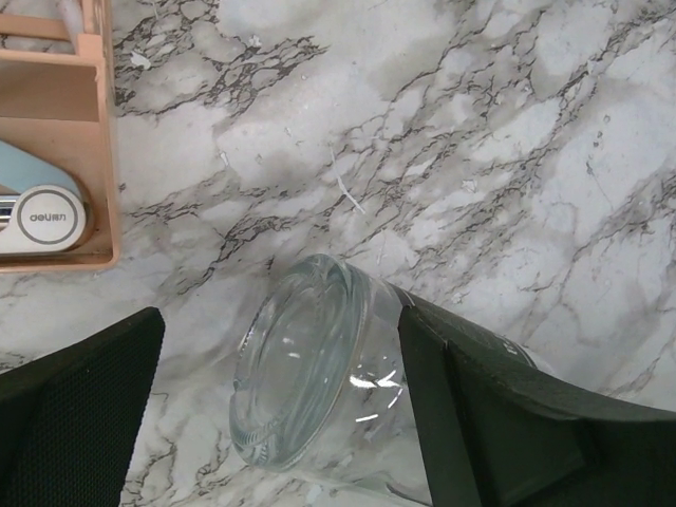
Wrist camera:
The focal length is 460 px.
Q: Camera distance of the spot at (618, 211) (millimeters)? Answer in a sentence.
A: Along the camera's viewing axis, the spot at (618, 211) is 337 millimeters out.
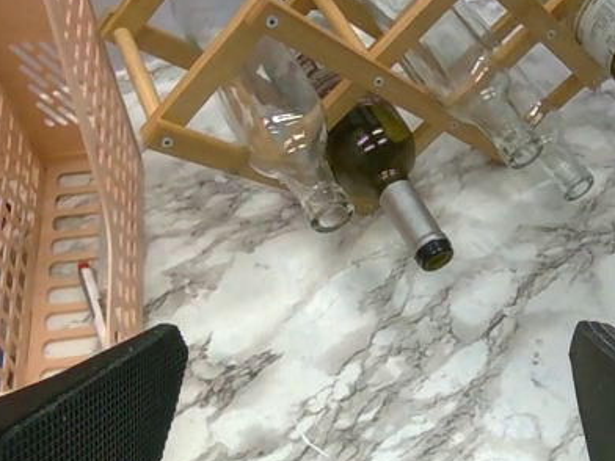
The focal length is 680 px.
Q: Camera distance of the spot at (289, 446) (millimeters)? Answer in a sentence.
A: Along the camera's viewing axis, the spot at (289, 446) is 491 millimeters out.
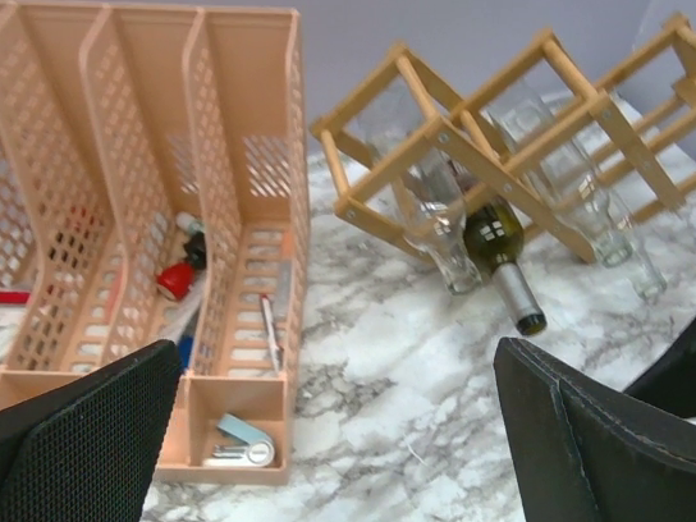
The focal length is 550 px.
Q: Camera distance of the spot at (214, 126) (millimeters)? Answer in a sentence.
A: Along the camera's viewing axis, the spot at (214, 126) is 532 millimeters out.
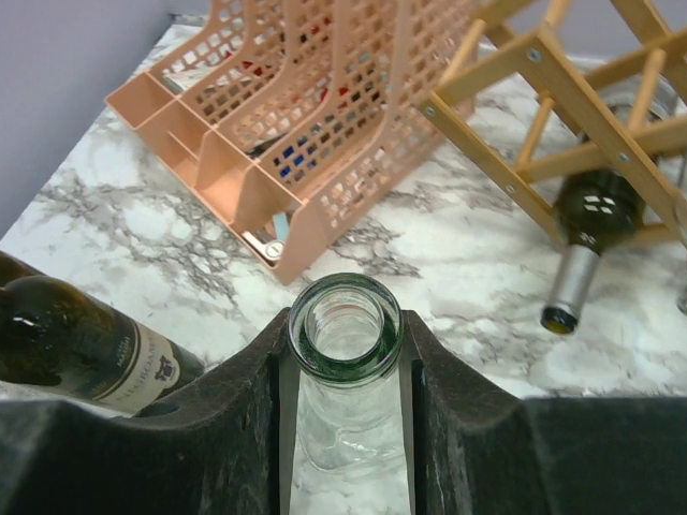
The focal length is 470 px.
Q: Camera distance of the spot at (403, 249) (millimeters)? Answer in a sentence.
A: Along the camera's viewing axis, the spot at (403, 249) is 504 millimeters out.
